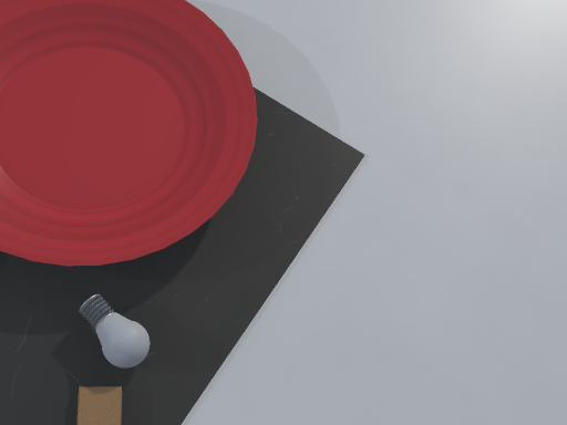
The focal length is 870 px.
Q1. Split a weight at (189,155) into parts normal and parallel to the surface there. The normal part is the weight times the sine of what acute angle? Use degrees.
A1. 67°

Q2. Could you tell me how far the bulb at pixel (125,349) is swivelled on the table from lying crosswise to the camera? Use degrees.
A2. 46°

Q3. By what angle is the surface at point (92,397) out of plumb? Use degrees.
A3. 90°

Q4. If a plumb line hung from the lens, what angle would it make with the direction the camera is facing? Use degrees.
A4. 27°

